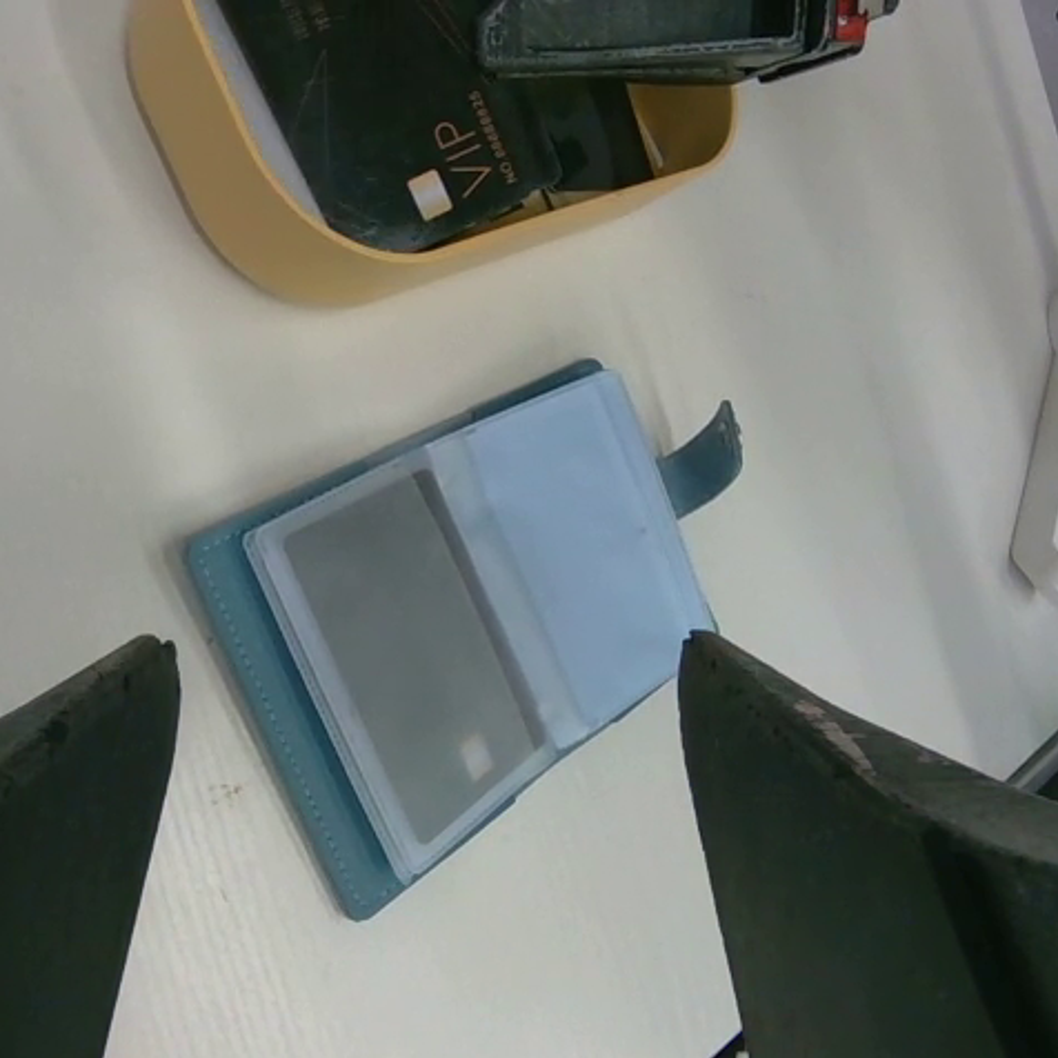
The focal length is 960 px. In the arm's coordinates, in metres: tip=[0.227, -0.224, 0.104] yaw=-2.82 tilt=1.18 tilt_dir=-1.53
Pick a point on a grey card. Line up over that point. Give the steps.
Grey card: pixel (403, 656)
Spot straight below the gripper: (205, 690)
Error right in the image: about 0.047 m
Error up in the image: about 0.009 m
Image right, in the arm's axes = (cos(yaw), sin(yaw)) = (cos(-2.82), sin(-2.82)) = (-0.949, -0.316)
Image up, in the arm's axes = (-sin(yaw), cos(yaw)) = (0.316, -0.949)
Move = error right * image right + error up * image up = 0.047 * (-0.949, -0.316) + 0.009 * (0.316, -0.949) = (-0.042, -0.023) m
New position = tip + move = (0.227, -0.224) + (-0.042, -0.023) = (0.185, -0.247) m
Distance to move = sqrt((-0.042)^2 + (-0.023)^2) = 0.048 m
Lined up to begin with (within 0.02 m)? 0.048 >= 0.02, so no
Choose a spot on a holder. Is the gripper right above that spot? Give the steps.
Holder: pixel (570, 534)
Spot straight below the gripper: (205, 690)
Error right in the image: about 0.105 m
Error up in the image: about 0.047 m
Image right, in the arm's axes = (cos(yaw), sin(yaw)) = (cos(-2.82), sin(-2.82)) = (-0.949, -0.316)
Image up, in the arm's axes = (-sin(yaw), cos(yaw)) = (0.316, -0.949)
Move = error right * image right + error up * image up = 0.105 * (-0.949, -0.316) + 0.047 * (0.316, -0.949) = (-0.085, -0.078) m
New position = tip + move = (0.227, -0.224) + (-0.085, -0.078) = (0.142, -0.302) m
Distance to move = sqrt((-0.085)^2 + (-0.078)^2) = 0.115 m
Lined up (within 0.02 m)? 0.115 >= 0.02, so no
